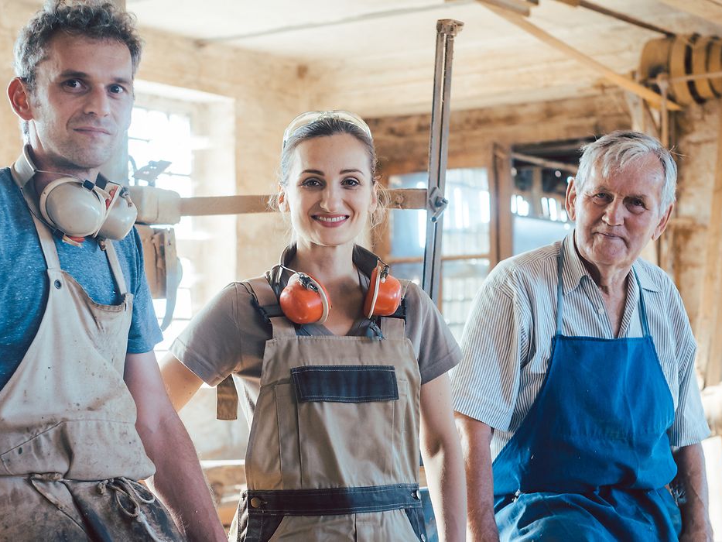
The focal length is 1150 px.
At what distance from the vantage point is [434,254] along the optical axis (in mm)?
3095

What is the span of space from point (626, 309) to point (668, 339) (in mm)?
159

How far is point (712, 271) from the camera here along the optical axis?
7835 mm

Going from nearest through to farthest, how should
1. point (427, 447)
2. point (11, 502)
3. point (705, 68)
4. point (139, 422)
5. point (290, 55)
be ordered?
point (11, 502)
point (139, 422)
point (427, 447)
point (705, 68)
point (290, 55)

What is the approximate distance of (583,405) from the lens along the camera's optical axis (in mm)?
2704

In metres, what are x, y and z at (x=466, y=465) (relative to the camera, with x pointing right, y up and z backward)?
(0.24, -0.45, -2.64)

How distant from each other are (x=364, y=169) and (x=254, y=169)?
21.3 ft

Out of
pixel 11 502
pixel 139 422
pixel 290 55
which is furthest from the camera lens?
pixel 290 55

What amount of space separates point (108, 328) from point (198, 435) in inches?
268

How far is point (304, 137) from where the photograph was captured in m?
2.47

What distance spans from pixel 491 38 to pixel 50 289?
23.0 feet

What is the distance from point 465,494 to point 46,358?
3.62ft

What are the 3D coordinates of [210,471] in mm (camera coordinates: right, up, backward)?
(-753, -1008, -5735)

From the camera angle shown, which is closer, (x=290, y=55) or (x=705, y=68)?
(x=705, y=68)

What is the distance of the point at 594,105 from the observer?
8.67 meters

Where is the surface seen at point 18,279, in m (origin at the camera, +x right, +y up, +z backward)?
(-0.53, -0.01, -1.77)

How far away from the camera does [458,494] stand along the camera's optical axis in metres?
2.49

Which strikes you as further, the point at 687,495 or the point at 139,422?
the point at 687,495

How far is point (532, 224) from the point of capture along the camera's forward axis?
30.5 feet

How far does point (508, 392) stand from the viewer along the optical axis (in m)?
2.69

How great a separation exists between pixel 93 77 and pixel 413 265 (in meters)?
7.59

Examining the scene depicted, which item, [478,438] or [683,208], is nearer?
[478,438]

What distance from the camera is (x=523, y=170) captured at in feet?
31.9
